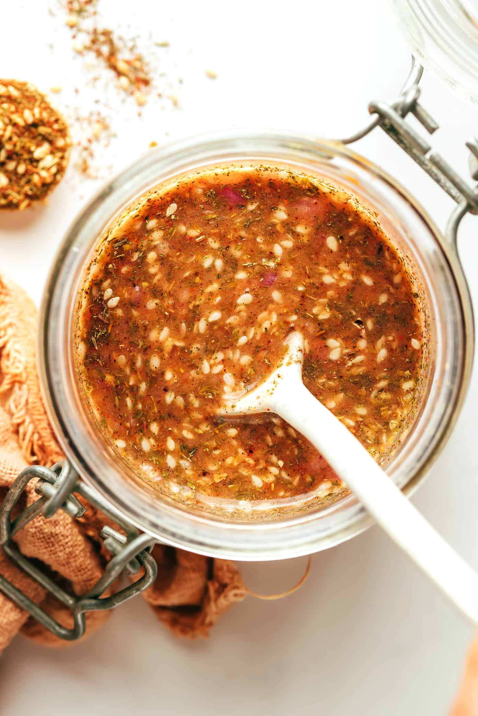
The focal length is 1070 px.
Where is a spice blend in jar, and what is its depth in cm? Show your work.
Pixel: (234, 326)
Edge pixels: (85, 392), (406, 272)
Size in the image = √((406 − 85)² + (392 − 272)²) = 343 px
Real size ≈ 7.4 cm
Distance = focal length × real size ÷ size in the image = 1070 × 7.4 ÷ 343 = 23.1 cm
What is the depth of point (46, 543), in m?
0.249
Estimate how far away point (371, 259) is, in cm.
23.1
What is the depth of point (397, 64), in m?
0.260
